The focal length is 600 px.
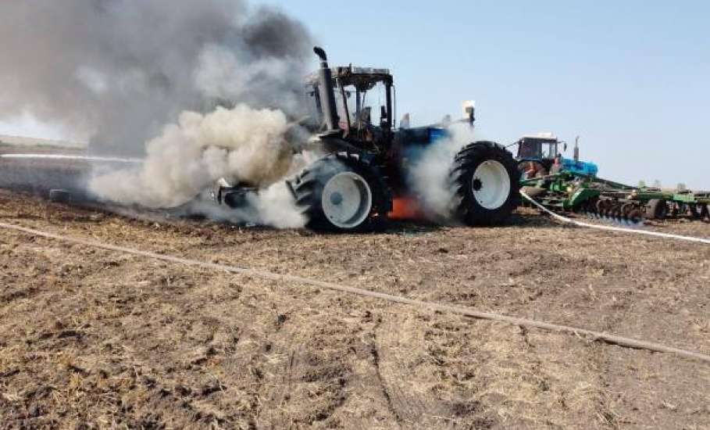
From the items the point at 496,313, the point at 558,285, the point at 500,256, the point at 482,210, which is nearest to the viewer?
the point at 496,313

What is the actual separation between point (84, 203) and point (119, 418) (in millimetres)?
8751

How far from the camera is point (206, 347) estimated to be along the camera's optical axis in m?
4.14

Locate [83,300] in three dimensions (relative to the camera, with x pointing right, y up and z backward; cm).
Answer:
(-227, -71, -503)

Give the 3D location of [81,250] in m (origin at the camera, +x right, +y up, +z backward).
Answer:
(-3.17, -0.41, -6.98)

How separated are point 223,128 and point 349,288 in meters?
6.21

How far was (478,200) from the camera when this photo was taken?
38.5 ft

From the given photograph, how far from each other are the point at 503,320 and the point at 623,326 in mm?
1000

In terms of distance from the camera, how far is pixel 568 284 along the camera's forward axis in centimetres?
644

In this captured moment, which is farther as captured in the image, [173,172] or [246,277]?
[173,172]

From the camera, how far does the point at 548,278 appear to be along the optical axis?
6.66 meters

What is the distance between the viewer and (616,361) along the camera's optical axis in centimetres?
415

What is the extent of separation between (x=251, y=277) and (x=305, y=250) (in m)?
1.77

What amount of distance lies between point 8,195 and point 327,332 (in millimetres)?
9593

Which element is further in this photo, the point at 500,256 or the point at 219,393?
the point at 500,256

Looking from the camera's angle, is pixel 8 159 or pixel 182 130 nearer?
pixel 182 130

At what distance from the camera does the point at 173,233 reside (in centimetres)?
874

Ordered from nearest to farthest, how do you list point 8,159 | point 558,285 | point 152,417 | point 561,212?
point 152,417 → point 558,285 → point 561,212 → point 8,159

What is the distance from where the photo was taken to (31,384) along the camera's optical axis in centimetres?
350

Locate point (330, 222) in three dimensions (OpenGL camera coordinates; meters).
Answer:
(-0.39, -0.12, -9.68)

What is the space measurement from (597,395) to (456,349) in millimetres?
1024

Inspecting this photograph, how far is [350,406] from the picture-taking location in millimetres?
3404

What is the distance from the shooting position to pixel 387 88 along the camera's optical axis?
11219mm
